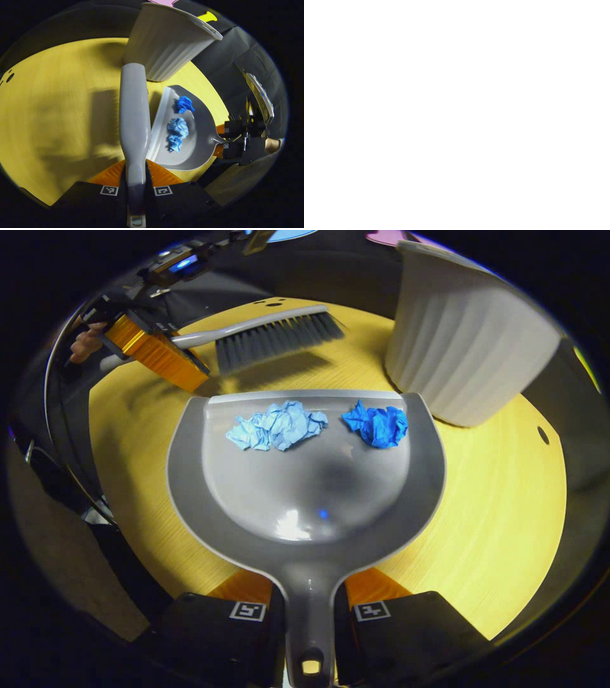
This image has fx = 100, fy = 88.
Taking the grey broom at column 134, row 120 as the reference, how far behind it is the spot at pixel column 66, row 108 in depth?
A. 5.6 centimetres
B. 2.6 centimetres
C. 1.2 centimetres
A

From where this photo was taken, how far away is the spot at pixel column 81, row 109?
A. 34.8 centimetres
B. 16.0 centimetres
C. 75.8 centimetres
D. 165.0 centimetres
B

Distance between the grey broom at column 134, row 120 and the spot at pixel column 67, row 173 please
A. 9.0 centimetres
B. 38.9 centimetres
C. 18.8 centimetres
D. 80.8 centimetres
C

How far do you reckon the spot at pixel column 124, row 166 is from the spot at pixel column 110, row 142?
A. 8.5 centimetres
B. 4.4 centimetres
A

